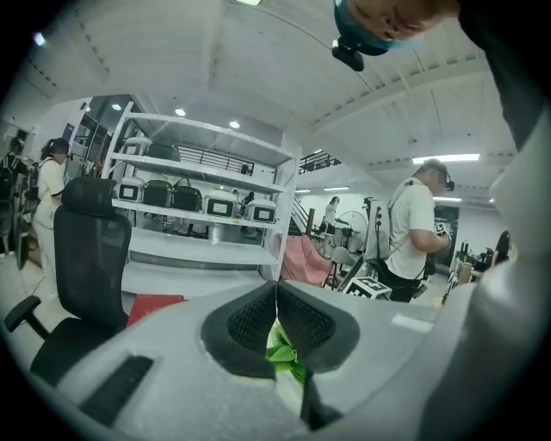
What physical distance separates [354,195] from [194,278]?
17.574 feet

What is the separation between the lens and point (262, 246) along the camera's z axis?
6.387 feet

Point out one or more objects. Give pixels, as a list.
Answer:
- plant (283, 355)

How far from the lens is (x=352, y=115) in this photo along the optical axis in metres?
1.408

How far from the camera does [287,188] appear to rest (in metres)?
1.583

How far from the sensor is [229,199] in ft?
3.864

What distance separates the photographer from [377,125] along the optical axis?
1.591 metres

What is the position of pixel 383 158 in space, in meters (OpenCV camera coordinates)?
(2.612, -1.456, 2.454)

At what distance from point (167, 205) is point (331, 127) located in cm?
254.8

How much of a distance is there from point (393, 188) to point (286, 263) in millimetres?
4248

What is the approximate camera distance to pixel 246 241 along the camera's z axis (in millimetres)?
3619

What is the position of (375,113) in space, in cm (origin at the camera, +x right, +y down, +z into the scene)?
(153.2, -160.8, 136.5)

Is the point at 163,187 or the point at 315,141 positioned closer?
the point at 163,187

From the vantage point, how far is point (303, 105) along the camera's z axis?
167.5 centimetres

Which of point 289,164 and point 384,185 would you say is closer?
point 289,164

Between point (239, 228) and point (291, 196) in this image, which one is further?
point (239, 228)

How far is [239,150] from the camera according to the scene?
1.513m

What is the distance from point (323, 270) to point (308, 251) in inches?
15.60
